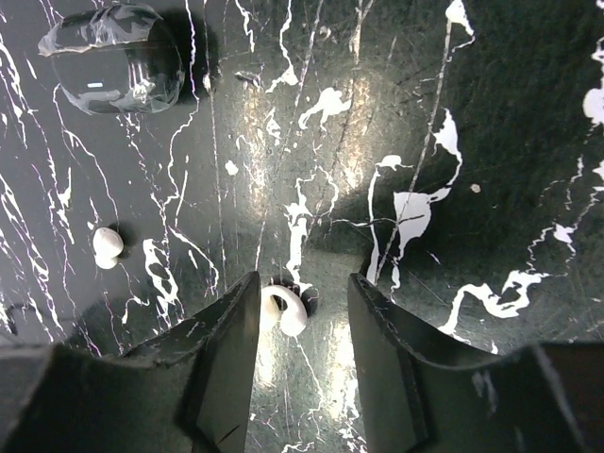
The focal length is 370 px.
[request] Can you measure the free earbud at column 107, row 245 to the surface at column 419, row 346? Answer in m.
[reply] 0.204 m
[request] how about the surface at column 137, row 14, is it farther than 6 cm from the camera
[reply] yep
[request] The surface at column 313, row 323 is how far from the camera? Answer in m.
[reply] 0.177 m
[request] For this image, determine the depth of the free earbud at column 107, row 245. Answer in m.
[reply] 0.220 m
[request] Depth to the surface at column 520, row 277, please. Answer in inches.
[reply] 4.8 in
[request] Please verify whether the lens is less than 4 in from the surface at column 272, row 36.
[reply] nope
